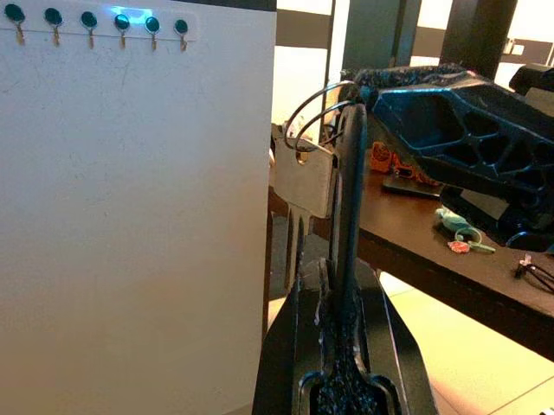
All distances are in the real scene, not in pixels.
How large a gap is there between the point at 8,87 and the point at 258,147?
0.390m

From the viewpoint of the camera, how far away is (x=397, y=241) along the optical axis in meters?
0.626

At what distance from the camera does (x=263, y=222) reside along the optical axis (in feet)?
2.483

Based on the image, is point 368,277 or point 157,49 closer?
point 368,277

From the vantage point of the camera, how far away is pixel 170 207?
2.125ft

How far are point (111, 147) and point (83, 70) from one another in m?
0.117

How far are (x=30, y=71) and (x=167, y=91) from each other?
0.182 metres

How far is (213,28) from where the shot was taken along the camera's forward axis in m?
0.565

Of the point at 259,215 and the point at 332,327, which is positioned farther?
the point at 259,215

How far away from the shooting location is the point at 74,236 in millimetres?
587

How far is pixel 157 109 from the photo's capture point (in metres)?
0.572

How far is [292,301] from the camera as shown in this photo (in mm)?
82

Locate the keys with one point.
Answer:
(305, 175)

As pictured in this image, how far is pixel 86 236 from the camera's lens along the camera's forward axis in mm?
596

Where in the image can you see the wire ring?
[318, 98]

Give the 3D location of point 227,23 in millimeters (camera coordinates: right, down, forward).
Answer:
(-96, -299, 572)

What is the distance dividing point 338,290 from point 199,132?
0.586 meters

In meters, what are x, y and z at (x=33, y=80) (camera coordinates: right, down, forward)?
(-0.348, -0.174, 0.479)

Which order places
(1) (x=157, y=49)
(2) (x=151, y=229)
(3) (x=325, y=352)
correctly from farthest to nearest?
(2) (x=151, y=229) → (1) (x=157, y=49) → (3) (x=325, y=352)
